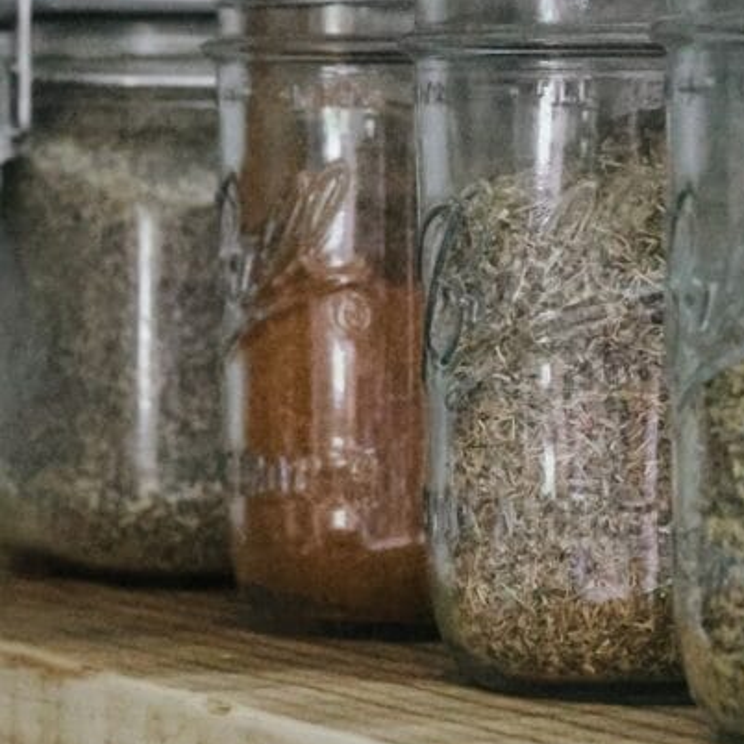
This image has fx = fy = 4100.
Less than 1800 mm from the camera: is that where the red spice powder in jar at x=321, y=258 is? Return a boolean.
True
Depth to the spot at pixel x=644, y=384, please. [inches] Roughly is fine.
31 in.
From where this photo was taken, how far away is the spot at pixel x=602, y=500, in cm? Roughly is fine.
79 cm.
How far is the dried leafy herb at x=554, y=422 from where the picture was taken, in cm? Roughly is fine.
80 cm.
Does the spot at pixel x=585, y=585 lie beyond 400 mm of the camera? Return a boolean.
True
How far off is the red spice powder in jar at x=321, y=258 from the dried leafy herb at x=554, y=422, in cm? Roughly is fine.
11 cm.
